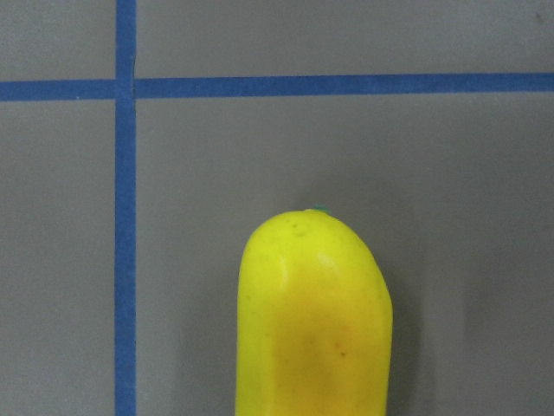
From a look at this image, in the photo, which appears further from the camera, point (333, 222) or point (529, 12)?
point (529, 12)

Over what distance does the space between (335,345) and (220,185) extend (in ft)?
0.318

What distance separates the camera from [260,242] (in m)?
0.149

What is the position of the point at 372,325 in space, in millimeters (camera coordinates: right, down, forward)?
(34, 41, 141)

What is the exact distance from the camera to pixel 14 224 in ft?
0.643

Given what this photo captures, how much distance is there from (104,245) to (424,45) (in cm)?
18.7

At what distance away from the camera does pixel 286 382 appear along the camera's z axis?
0.136 metres

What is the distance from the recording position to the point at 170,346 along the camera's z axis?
19.4cm

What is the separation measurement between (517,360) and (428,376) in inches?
1.74

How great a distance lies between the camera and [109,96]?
199 mm

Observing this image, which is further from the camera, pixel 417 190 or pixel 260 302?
pixel 417 190

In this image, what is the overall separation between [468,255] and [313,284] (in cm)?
10.0

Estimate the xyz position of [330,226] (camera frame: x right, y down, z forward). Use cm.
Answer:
(2.0, 0.6, 15.1)

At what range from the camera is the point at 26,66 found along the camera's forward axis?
7.84 inches

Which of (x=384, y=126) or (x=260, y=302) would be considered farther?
(x=384, y=126)

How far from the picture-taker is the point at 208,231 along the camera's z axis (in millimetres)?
196

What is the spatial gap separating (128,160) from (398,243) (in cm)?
13.9

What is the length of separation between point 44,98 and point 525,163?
9.46 inches

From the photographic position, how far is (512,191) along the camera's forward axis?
19.8 cm

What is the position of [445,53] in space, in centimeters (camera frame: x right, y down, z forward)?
(8.4, -7.8, 20.1)

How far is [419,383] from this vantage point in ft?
0.635
